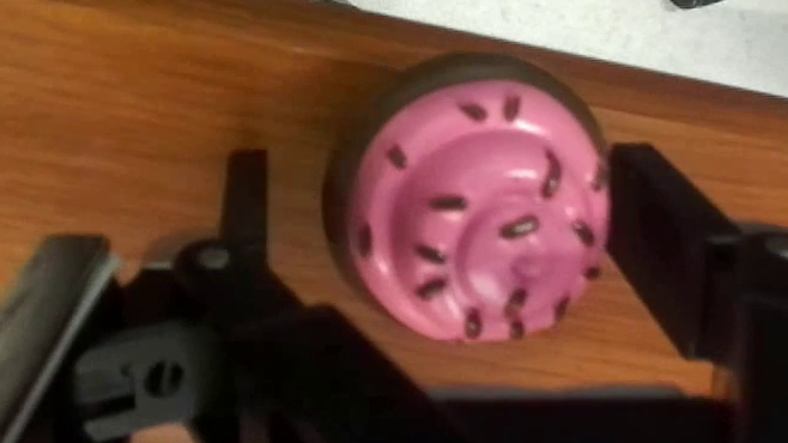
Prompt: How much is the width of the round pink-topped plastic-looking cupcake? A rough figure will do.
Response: approx. 5 centimetres

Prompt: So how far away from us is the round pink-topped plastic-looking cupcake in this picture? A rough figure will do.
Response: approx. 14 centimetres

